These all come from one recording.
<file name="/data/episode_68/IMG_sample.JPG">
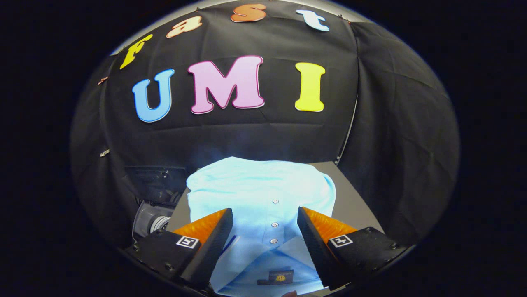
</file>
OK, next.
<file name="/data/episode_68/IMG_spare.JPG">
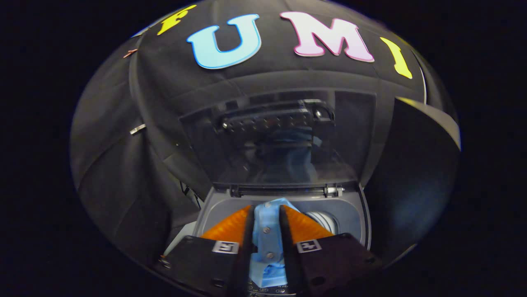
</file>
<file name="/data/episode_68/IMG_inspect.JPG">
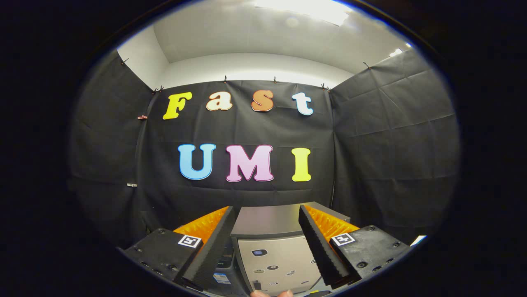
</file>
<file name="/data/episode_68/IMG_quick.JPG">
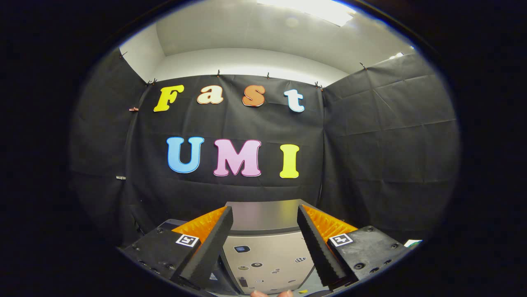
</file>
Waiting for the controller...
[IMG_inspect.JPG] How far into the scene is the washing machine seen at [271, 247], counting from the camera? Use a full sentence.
The washing machine seen at [271, 247] lies at roughly 13.2 inches from the camera.
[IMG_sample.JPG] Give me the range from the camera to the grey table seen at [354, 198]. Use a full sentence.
As far as I can tell, the grey table seen at [354, 198] is 9.9 inches from the camera.
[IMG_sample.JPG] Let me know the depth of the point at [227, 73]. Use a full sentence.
Looking through the camera, the point at [227, 73] is about 19.9 inches away.
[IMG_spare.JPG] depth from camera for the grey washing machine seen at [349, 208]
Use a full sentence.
The grey washing machine seen at [349, 208] is at a depth of 8.2 inches.
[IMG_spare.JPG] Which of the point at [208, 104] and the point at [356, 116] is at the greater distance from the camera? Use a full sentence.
Between the point at [208, 104] and the point at [356, 116], the greater distance from the camera belongs to the point at [208, 104].
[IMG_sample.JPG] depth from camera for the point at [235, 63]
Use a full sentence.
From the lens, the point at [235, 63] is about 19.1 inches away.
